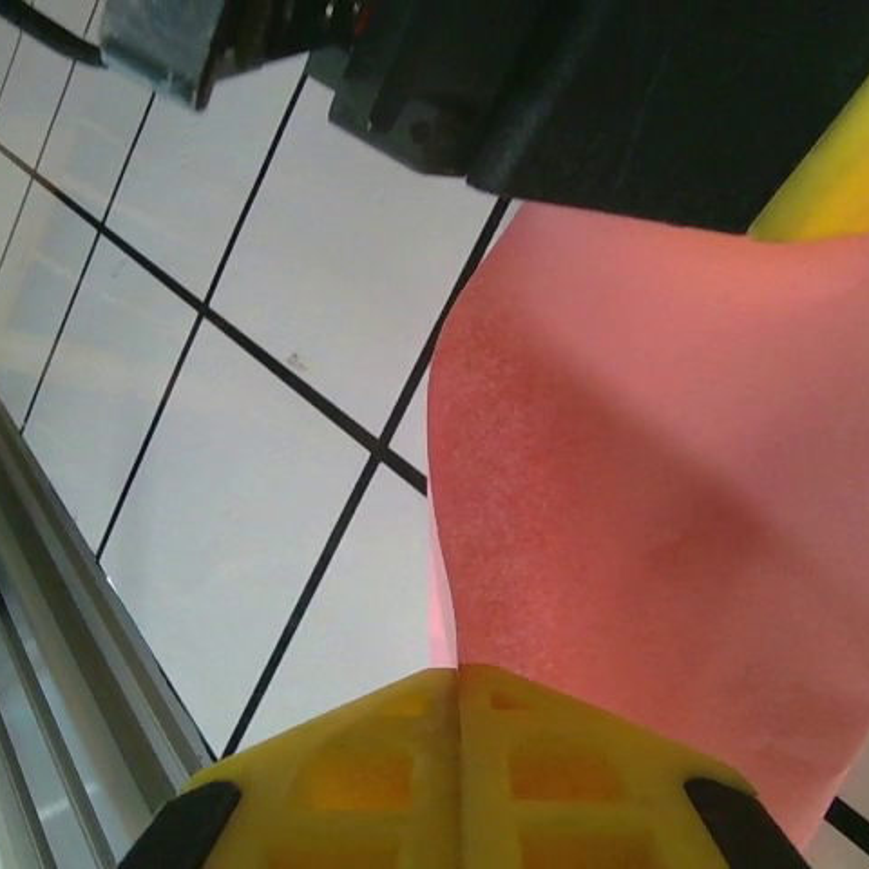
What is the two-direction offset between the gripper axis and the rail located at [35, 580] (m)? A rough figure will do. 0.17m left, 0.10m down
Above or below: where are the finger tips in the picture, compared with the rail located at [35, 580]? below
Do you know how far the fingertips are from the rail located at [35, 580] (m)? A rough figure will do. 0.25m
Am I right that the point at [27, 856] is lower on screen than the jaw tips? yes
